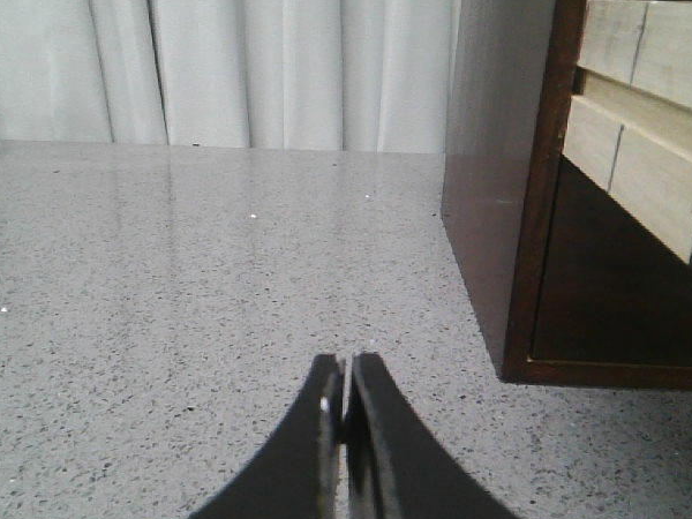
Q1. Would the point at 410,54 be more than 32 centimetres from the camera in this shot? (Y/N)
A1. Y.

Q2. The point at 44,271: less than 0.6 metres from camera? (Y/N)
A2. Y.

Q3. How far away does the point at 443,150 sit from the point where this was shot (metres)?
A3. 0.732 metres.

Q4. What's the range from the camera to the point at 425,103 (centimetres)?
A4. 70.8 centimetres.

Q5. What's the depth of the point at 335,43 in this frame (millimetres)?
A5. 682 millimetres.

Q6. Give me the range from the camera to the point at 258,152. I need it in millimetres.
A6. 708 millimetres.

